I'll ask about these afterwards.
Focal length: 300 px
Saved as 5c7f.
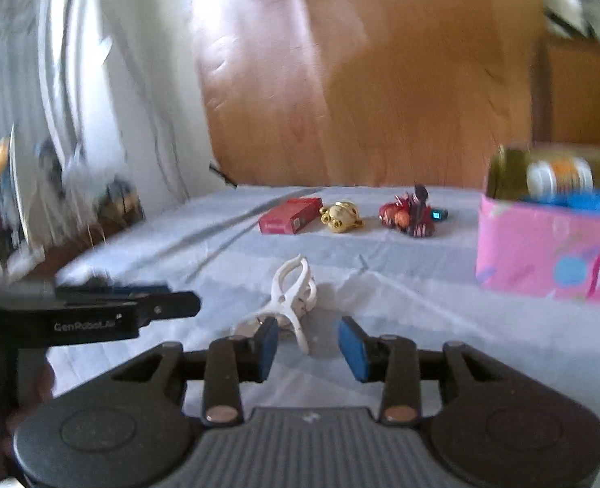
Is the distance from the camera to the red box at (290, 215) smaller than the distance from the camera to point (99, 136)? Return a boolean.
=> true
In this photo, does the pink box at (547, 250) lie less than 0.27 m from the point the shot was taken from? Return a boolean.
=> true
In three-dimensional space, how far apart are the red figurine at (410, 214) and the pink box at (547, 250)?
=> I'd say 0.158 m.
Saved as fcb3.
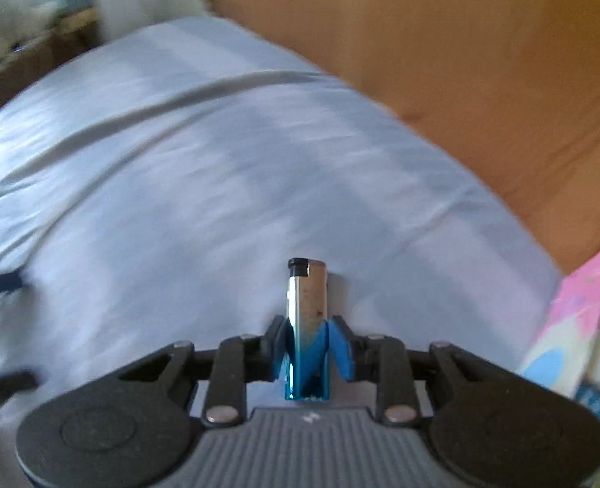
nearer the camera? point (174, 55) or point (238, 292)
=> Point (238, 292) is nearer.
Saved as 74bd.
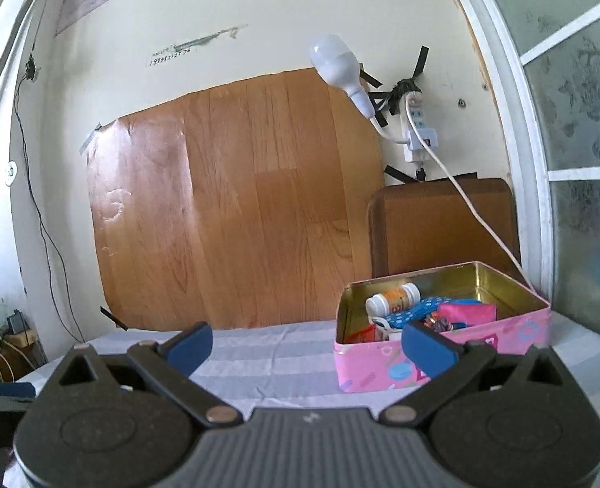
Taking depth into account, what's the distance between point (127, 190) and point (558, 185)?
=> Somewhere around 1.038 m.
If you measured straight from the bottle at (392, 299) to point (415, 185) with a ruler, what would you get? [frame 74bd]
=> Around 0.249 m, point to point.
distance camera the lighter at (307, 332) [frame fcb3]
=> Roughly 0.132 m.
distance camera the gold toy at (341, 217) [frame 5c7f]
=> Looks like 0.356 m.
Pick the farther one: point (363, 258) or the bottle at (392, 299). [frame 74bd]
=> Farther: point (363, 258)
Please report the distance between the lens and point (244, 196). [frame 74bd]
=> Looks like 0.635 m.
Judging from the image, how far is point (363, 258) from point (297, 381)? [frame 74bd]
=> About 0.323 m, straight-line.
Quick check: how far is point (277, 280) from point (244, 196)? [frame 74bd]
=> About 0.196 m.
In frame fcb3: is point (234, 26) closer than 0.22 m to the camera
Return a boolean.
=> false
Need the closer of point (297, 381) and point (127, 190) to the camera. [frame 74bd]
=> Should be point (297, 381).
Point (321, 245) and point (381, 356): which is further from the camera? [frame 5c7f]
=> Looks like point (321, 245).
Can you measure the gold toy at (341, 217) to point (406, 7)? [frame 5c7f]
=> It's about 0.369 m.
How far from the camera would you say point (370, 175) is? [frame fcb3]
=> Point (370, 175) sits about 0.230 m away.
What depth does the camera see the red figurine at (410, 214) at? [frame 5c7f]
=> It's roughly 0.304 m from the lens.
